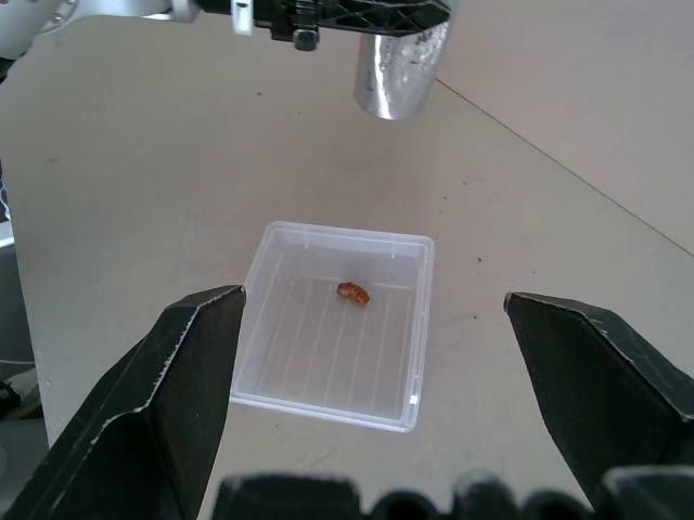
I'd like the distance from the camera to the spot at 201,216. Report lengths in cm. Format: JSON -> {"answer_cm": 33.1}
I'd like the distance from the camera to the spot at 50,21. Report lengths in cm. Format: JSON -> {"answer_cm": 22.5}
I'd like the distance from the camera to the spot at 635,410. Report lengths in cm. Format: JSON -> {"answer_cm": 6.4}
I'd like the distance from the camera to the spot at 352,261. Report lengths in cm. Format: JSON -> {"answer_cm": 28.1}
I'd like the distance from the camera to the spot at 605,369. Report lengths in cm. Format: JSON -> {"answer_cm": 6.9}
